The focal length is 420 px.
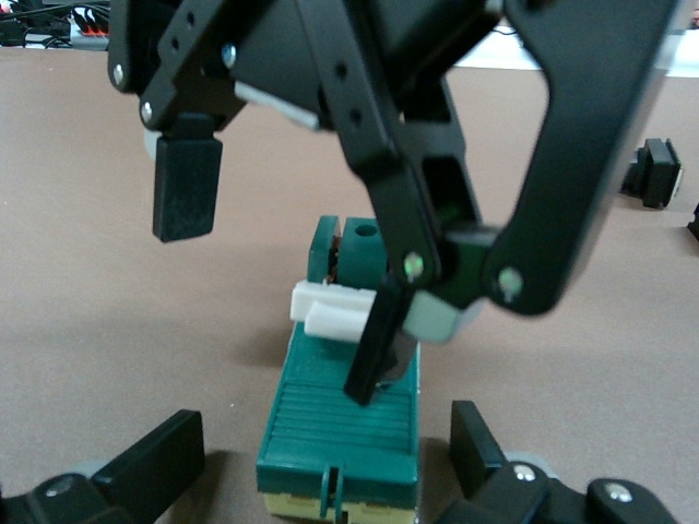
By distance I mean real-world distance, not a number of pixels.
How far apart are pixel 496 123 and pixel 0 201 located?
42.3cm

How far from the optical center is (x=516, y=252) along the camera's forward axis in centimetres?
8.2

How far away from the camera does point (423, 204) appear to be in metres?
0.090

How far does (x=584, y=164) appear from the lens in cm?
7.1

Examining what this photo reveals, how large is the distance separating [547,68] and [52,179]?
34.2 cm

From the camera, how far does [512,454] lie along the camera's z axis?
0.143m

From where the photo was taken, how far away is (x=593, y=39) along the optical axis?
66mm

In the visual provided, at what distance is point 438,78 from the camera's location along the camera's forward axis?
0.103m

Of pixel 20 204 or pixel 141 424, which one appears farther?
pixel 20 204

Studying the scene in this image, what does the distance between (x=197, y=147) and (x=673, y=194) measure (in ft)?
1.025

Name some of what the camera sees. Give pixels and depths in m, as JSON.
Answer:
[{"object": "white lever", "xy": [328, 311], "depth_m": 0.130}]

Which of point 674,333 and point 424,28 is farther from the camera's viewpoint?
point 674,333

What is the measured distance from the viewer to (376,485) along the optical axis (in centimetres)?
10.9

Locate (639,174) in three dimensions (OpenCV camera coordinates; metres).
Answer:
(0.205, -0.066, 0.300)

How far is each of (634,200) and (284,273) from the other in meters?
0.259

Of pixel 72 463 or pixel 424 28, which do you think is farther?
pixel 72 463

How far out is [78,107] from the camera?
1.416ft

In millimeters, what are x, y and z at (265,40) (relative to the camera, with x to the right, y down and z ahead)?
(-22, -57, 106)
